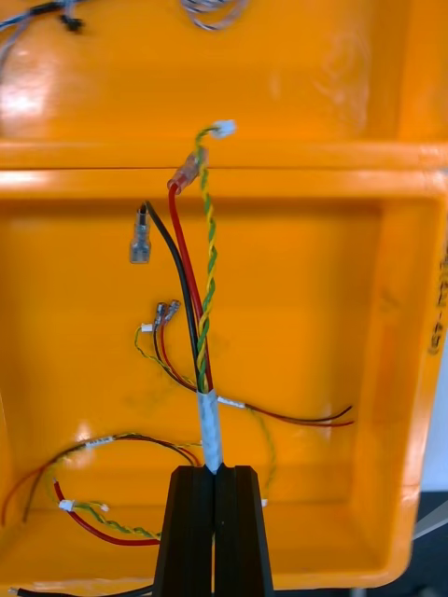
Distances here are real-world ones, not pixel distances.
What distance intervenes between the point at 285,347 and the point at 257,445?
94 millimetres

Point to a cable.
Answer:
(205, 308)

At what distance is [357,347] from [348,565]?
170 mm

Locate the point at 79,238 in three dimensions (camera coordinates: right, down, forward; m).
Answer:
(-0.100, -0.044, 0.269)

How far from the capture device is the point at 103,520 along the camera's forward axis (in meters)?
0.323

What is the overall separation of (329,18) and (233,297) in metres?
0.199

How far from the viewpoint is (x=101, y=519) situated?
1.064 ft

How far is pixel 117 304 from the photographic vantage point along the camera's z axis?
0.283 m

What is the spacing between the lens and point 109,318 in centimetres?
28.5

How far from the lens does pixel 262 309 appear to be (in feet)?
0.951

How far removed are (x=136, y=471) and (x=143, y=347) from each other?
0.118m

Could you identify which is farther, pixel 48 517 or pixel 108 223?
pixel 48 517

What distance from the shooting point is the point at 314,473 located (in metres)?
0.332

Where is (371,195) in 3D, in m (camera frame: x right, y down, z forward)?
(0.088, -0.058, 0.208)

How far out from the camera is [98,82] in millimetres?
242

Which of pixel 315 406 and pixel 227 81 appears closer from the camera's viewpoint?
pixel 227 81

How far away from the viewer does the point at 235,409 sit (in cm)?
31.1

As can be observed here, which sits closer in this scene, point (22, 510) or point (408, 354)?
point (408, 354)
